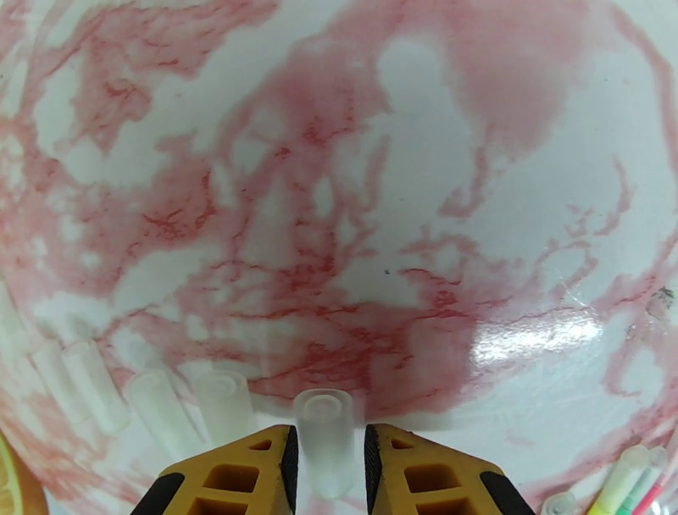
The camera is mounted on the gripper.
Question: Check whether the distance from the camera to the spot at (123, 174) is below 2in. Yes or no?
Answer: no

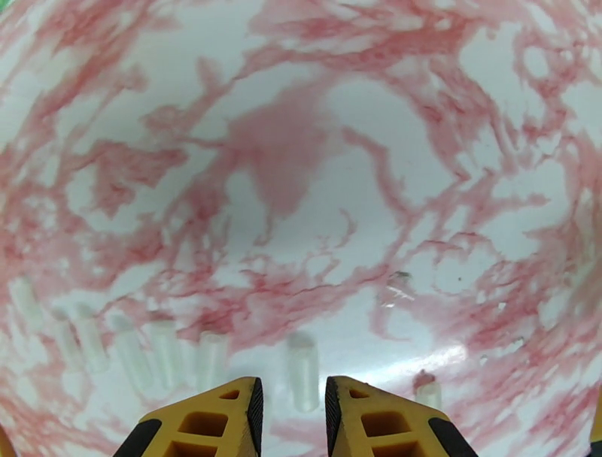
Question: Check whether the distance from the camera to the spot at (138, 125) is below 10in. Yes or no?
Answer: yes

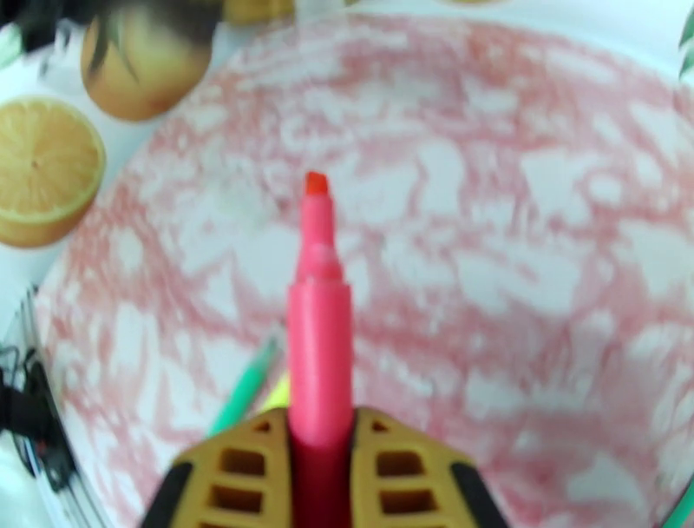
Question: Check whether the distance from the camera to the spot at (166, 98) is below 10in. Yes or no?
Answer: no

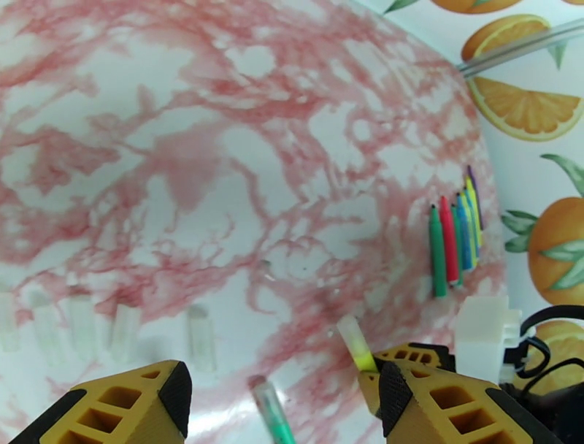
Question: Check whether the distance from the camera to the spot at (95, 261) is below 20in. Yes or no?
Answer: yes

